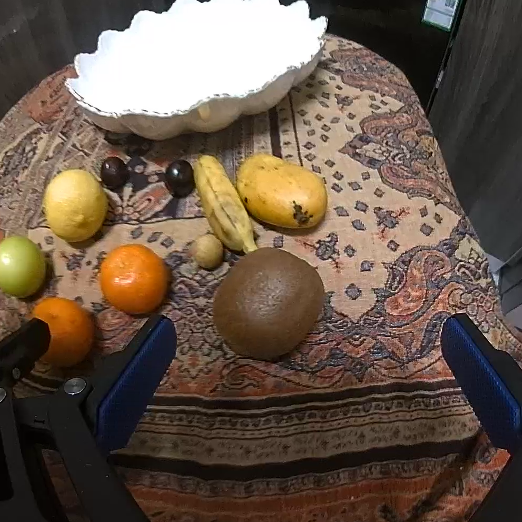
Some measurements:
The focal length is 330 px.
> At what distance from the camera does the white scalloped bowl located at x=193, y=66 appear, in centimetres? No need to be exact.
From the viewpoint of this photo, the white scalloped bowl located at x=193, y=66 is 36 centimetres away.
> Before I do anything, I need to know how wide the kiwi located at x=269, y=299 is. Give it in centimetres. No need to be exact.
The kiwi located at x=269, y=299 has a width of 5 centimetres.
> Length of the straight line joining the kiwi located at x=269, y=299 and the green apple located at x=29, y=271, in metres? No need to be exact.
The straight-line distance between the kiwi located at x=269, y=299 and the green apple located at x=29, y=271 is 0.19 metres.
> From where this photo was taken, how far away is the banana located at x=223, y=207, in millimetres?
Along the camera's viewing axis, the banana located at x=223, y=207 is 214 millimetres out.
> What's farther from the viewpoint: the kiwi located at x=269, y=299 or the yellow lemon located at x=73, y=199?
Of the kiwi located at x=269, y=299 and the yellow lemon located at x=73, y=199, the more remote from the camera is the yellow lemon.
